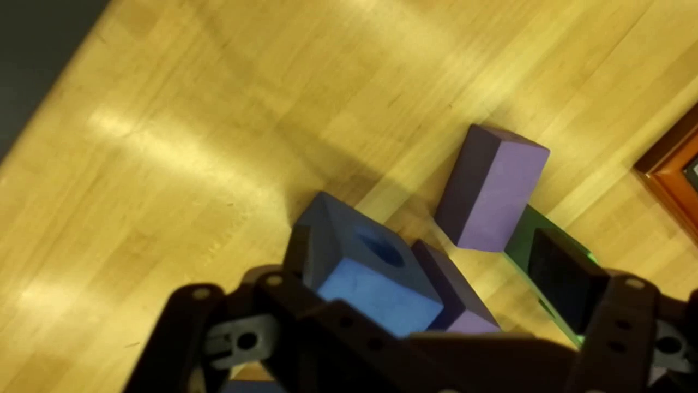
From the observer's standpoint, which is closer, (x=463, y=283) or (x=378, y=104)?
(x=378, y=104)

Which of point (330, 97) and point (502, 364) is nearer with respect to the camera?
point (502, 364)

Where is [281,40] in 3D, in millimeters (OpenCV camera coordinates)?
(-38, -86, 221)

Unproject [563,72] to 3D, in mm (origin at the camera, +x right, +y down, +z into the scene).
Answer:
(144, -84, 270)

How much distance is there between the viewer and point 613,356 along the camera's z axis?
0.261 ft

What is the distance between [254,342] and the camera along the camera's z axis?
11.3cm

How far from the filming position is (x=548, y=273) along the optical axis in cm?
14.7

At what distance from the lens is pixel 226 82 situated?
0.736 feet

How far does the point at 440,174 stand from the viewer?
0.284 m

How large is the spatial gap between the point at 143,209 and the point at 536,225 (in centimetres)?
25.8

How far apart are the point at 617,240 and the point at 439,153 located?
0.209 metres

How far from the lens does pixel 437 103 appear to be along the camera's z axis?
259 millimetres

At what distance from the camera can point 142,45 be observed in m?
0.207

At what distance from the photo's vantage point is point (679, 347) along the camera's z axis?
11.1 centimetres

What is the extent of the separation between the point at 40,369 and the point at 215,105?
9.11 inches

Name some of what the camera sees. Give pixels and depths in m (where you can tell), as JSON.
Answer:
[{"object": "tabletop", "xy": [229, 137], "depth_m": 0.239}, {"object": "purple bar", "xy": [493, 197], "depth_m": 0.255}, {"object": "green arch", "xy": [524, 235]}, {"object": "chessboard", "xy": [676, 170], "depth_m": 0.311}, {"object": "purple block", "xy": [457, 292], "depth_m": 0.254}, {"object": "blue block", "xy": [367, 278], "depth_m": 0.212}]

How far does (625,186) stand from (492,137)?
0.539ft

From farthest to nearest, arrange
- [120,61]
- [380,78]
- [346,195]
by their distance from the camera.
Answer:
[346,195] → [380,78] → [120,61]
